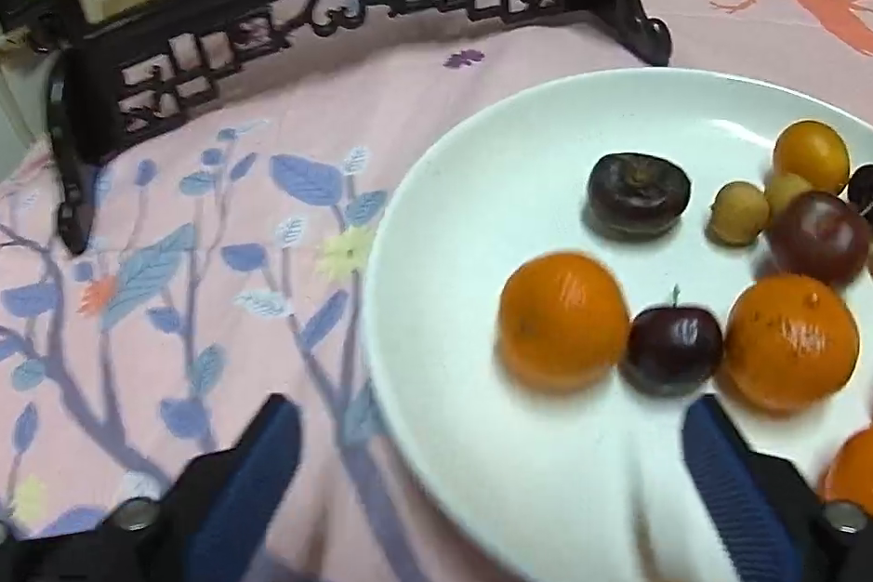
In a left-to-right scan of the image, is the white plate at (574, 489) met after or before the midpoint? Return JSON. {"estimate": "after"}
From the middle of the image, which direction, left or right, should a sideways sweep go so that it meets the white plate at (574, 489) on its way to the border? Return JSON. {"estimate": "right"}
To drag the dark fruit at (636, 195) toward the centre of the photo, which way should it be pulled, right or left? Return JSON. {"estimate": "left"}
